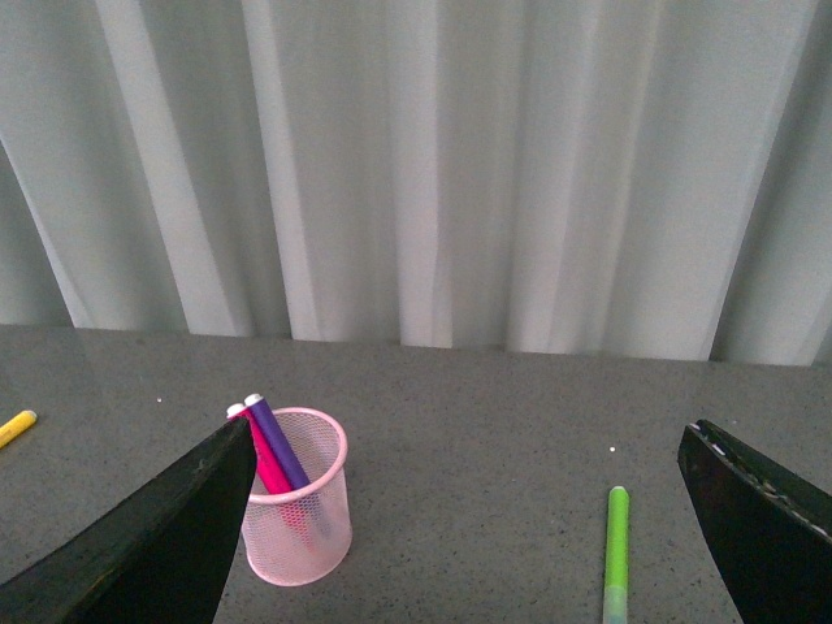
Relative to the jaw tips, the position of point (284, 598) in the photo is lower.
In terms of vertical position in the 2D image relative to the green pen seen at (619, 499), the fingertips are further up.
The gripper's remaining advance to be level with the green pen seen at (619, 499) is 21.5 cm.
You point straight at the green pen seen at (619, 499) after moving 15.7 cm to the right and 26.9 cm down.
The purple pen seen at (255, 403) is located 29.8 cm from the end effector's fingertips.
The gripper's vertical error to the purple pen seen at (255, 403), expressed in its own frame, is 16.8 cm down.
